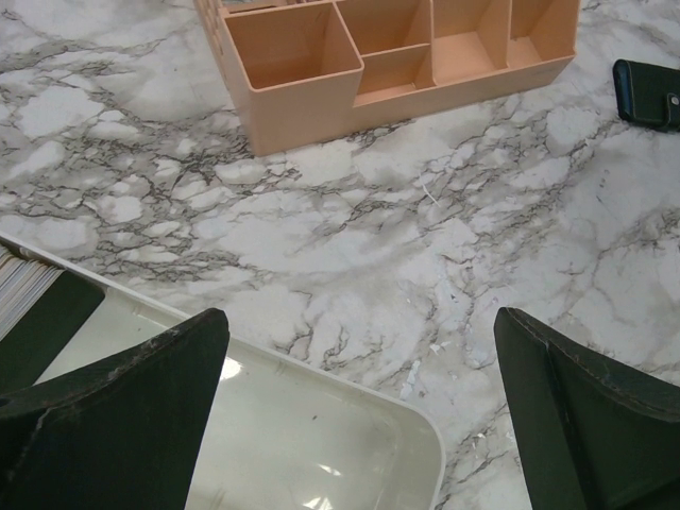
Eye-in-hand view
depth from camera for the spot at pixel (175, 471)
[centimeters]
11.4 centimeters
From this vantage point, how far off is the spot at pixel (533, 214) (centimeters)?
41.7 centimeters
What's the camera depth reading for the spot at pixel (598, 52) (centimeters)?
49.3 centimeters
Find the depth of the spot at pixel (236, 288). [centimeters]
35.8 centimeters
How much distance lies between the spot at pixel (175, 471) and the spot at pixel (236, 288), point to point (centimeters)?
24.8 centimeters
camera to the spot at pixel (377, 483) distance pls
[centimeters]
32.9 centimeters
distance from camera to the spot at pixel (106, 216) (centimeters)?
36.1 centimeters
